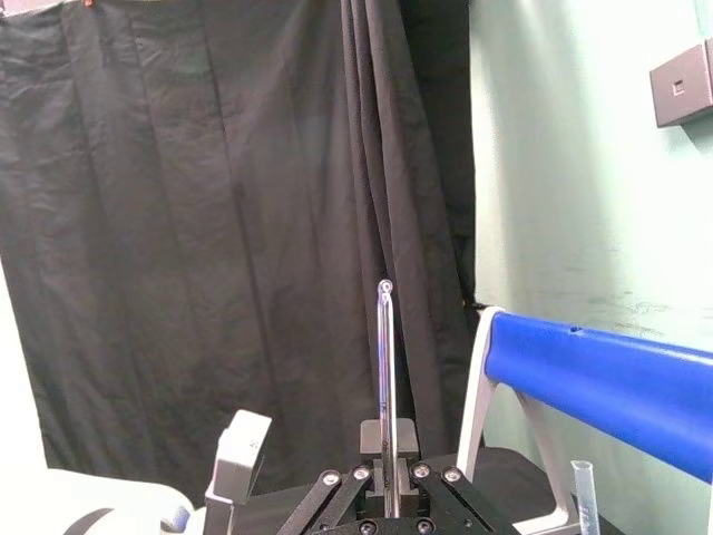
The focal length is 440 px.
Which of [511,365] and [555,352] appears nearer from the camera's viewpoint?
[555,352]

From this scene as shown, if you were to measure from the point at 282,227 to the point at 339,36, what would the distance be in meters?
0.52

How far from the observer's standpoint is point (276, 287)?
1.17 metres

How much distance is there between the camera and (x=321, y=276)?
115.7 centimetres

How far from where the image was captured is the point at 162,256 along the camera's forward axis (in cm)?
118.0

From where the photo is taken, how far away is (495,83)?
1.13 meters

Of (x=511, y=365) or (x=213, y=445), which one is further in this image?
(x=213, y=445)

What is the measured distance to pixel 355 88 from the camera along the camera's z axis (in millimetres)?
1015

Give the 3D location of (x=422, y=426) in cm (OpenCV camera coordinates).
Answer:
(12.5, 30.6, 88.3)

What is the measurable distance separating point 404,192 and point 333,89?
445mm

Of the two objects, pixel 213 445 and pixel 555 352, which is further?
pixel 213 445

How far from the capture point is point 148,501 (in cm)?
36.2

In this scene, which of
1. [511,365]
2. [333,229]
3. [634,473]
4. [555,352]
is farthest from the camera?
[333,229]

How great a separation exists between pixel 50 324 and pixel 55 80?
2.199 ft

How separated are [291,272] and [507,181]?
24.16 inches

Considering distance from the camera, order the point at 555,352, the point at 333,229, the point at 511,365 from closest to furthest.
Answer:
the point at 555,352
the point at 511,365
the point at 333,229

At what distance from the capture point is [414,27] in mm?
1116

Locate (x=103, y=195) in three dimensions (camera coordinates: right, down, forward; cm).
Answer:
(-70.2, -21.5, 118.6)

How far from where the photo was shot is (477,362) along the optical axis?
49.0cm

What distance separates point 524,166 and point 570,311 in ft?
1.19

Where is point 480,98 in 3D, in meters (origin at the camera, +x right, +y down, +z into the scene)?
(0.334, -0.490, 1.216)

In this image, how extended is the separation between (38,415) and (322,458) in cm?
80.3

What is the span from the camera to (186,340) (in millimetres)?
1182
